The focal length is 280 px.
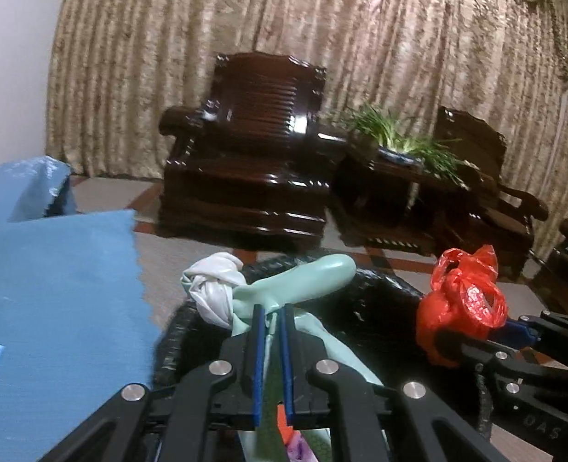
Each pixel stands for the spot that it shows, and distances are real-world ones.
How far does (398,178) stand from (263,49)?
117.7cm

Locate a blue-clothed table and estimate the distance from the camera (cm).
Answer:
(32, 285), 24.9 cm

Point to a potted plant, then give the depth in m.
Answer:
(400, 143), 1.432 m

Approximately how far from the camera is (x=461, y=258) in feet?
0.55

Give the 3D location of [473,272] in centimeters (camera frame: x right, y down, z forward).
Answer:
(12.5, 2.6, 15.3)

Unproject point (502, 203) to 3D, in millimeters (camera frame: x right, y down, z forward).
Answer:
(1644, -219, 1645)

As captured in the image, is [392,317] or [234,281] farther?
[392,317]

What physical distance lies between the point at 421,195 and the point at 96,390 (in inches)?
81.08

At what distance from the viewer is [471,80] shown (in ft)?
5.39

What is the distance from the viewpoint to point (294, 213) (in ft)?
4.15

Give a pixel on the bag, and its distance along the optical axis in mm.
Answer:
(460, 299), 140 mm

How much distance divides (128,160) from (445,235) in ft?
7.52

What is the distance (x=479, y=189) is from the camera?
1272mm

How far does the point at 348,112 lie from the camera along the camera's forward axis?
67.29 inches

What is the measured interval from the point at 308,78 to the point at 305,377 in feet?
5.88

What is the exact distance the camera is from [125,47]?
4.941 feet

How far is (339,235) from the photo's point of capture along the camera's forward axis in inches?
64.10

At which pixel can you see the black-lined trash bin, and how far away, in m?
(373, 295), 0.356 m

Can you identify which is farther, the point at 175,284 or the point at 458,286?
the point at 175,284

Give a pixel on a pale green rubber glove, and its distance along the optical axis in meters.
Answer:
[295, 285], 0.129 meters

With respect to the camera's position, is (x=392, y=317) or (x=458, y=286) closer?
(x=458, y=286)

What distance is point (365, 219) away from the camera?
5.045ft
